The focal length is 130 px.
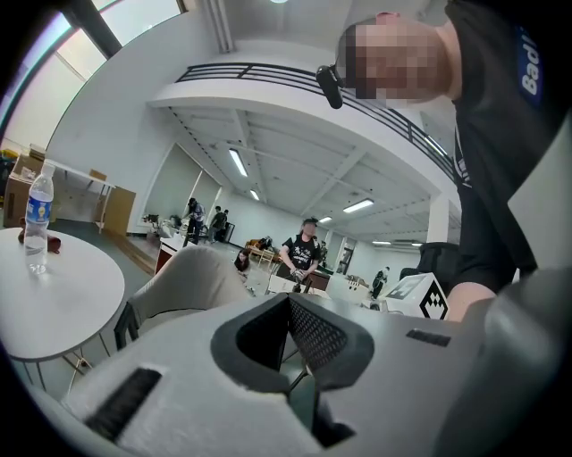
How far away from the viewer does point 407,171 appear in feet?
4.717

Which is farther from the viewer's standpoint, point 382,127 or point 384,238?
point 384,238

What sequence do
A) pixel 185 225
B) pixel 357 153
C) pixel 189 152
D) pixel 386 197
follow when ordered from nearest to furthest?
pixel 357 153 → pixel 386 197 → pixel 189 152 → pixel 185 225

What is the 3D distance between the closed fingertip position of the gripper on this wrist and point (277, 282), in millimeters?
1288

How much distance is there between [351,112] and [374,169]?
1.120 m

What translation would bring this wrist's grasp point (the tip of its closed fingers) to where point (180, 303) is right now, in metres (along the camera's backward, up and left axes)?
(-0.293, -0.242, 0.416)

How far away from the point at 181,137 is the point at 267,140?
2.435m

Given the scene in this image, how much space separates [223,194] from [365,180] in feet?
16.409

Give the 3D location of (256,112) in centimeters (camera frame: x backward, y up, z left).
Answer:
(-172.8, 183.4, 47.6)

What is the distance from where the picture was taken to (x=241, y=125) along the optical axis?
73.97 inches

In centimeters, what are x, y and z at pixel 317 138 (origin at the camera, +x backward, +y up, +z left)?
(-193.6, 146.3, -51.6)

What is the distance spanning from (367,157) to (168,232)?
4737 millimetres

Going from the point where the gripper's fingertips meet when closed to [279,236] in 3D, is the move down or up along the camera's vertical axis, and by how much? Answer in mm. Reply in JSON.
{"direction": "down", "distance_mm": 289}

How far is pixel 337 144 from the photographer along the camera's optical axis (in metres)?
1.884

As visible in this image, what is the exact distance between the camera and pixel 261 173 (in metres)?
4.016

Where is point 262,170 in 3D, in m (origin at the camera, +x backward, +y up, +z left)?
(-3.754, 1.715, 0.700)

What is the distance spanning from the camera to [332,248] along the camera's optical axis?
490.0 cm

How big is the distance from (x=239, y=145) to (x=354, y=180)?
2612mm

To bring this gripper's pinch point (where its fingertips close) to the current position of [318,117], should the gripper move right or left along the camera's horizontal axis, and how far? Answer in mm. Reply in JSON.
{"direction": "right", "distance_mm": 372}

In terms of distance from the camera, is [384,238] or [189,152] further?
[384,238]

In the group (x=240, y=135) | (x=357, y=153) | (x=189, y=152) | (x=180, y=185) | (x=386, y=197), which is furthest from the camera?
(x=180, y=185)

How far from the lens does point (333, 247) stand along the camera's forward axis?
4.907 m

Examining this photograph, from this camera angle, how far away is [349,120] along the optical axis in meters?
1.316

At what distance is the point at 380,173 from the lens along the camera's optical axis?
2.088m

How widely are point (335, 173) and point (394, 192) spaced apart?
136.7 cm

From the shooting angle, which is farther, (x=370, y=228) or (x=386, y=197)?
(x=370, y=228)

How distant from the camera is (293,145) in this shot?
2.299 meters
